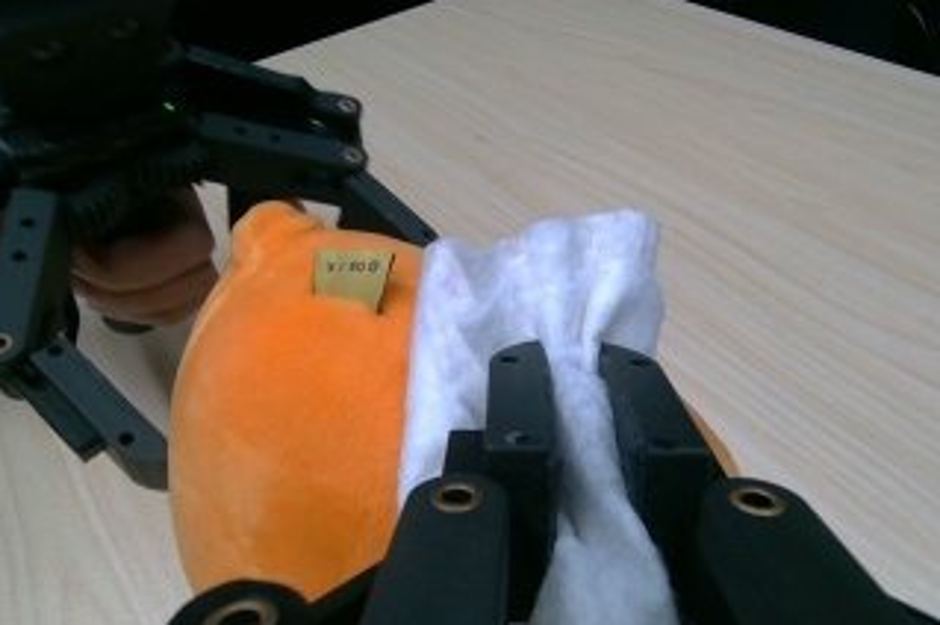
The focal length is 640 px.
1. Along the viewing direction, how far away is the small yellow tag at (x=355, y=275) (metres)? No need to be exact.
0.12 metres
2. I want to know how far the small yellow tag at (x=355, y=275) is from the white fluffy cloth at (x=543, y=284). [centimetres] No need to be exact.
4 centimetres
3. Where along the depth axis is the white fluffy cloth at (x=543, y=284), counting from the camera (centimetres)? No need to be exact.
13 centimetres
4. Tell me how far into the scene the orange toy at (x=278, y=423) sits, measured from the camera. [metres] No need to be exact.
0.10 metres
